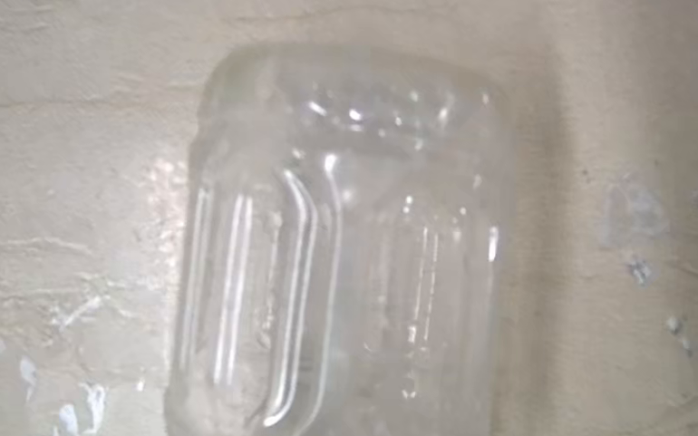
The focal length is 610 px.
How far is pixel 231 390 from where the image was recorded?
0.491 ft

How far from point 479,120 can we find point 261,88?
54mm

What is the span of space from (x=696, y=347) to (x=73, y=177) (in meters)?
0.160

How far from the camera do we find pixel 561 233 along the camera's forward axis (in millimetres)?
148

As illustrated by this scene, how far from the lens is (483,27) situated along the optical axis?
150mm

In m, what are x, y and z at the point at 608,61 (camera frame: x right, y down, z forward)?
(0.063, -0.035, 0.147)

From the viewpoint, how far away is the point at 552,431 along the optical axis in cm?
14.7

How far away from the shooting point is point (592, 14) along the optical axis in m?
0.148

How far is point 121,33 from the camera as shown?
0.524 feet

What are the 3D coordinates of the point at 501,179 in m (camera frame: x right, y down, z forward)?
(0.038, -0.008, 0.149)

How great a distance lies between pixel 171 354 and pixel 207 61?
6.9cm

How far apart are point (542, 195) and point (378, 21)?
0.057 m

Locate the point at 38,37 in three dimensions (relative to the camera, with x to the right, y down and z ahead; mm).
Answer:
(-77, -41, 162)

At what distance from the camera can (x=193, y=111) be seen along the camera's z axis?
0.158 metres

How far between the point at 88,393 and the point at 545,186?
0.125 meters

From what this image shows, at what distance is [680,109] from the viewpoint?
0.145 m

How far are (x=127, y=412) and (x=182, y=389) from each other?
0.016m

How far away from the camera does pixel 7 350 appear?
0.530 feet
